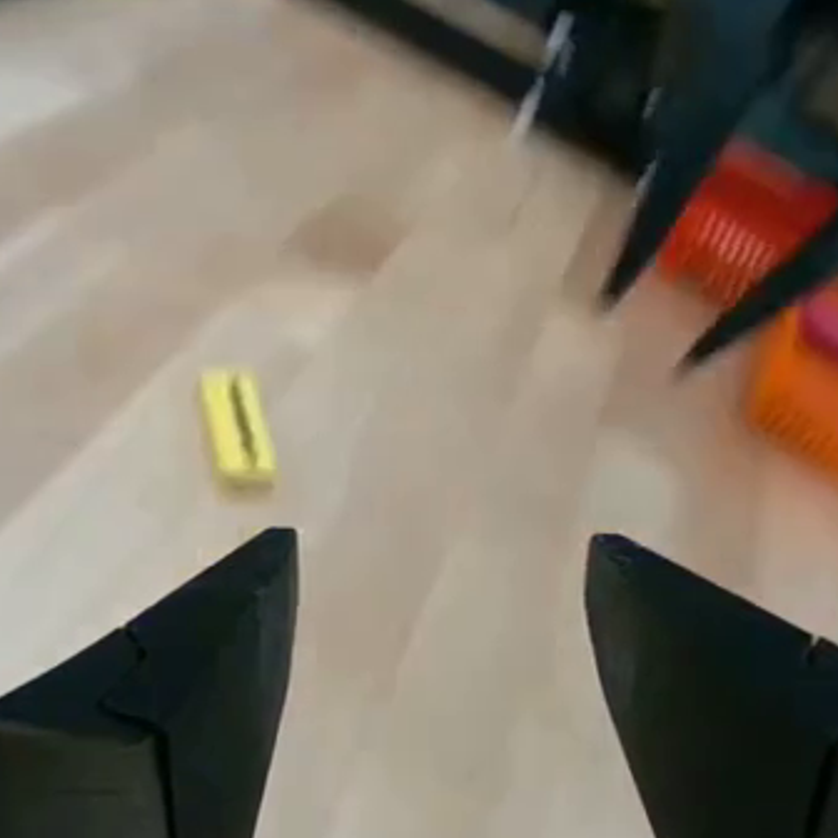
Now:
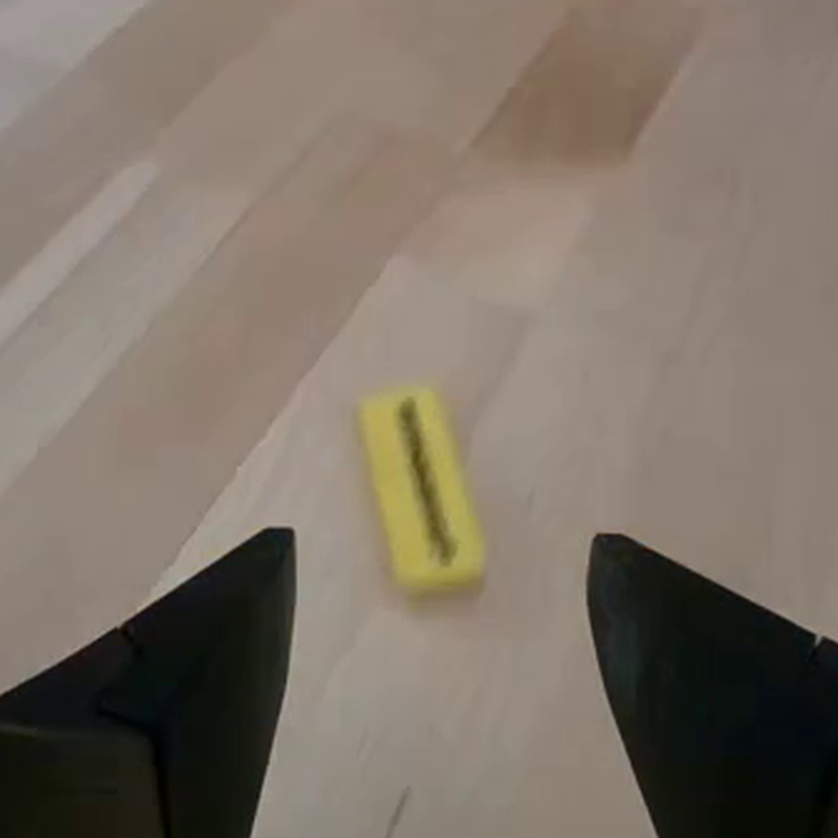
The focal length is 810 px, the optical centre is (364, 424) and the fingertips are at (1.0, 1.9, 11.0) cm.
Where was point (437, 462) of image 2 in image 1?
[250, 409]
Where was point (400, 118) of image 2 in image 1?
[234, 225]
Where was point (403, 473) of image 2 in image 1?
[228, 410]
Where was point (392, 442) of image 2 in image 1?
[223, 395]
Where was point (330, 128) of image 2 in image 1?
[187, 222]
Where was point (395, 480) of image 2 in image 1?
[222, 413]
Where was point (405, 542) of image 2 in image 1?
[226, 446]
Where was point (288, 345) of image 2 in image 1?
[153, 339]
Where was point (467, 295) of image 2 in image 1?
[271, 334]
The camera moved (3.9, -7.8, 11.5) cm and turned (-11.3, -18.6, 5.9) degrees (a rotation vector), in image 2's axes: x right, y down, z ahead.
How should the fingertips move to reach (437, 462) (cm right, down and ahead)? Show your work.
Match in image 1: (250, 409)
Lens distortion: small
Corrected for the turn = (250, 409) rotated by (11.3, 18.6, -5.9) degrees = (507, 243)
Disparity in y = 243 - 462 = -219 px
Pixels from centre = 243 - 424 = -181 px
Depth = (focal length × move down - pixels from centre × move ahead) / disparity = (810 × (-7.8) - (-181) × 11.5) / (-219) = (-6318 - (-2081.5)) / (-219) = -4236.5 / (-219) = 19.3 cm
Right of the camera = (x - centre x) × depth / focal length = (437 - 364) × 19.3 / 810 = 1.7 cm
Down from the camera = (y - centre y) × depth / focal length = (462 - 424) × 19.3 / 810 = 0.9 cm
From the fingertips = (right, down, depth) - fingertips = (1.7, 0.9, 19.3) - (1.0, 1.9, 11.0) = (0.7, -1.0, 8.3) cm
Between the fingers? no
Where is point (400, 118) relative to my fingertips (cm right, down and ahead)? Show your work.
Match in image 1: (234, 225)
Lens distortion: small
Corrected for the turn = (234, 225) rotated by (11.3, 18.6, -5.9) degrees = (470, 46)
Disparity in y = 46 - 118 = -72 px
Pixels from centre = 46 - 424 = -378 px
Depth = (focal length × move down - pixels from centre × move ahead) / disparity = (810 × (-7.8) - (-378) × 11.5) / (-72) = (-6318 - (-4347)) / (-72) = -1971 / (-72) = 27.4 cm
Right of the camera = (x - centre x) × depth / focal length = (400 - 364) × 27.4 / 810 = 1.2 cm
Down from the camera = (y - centre y) × depth / focal length = (118 - 424) × 27.4 / 810 = -10.4 cm
From the fingertips = (right, down, depth) - fingertips = (1.2, -10.4, 27.4) - (1.0, 1.9, 11.0) = (0.2, -12.3, 16.4) cm
Between the fingers? no
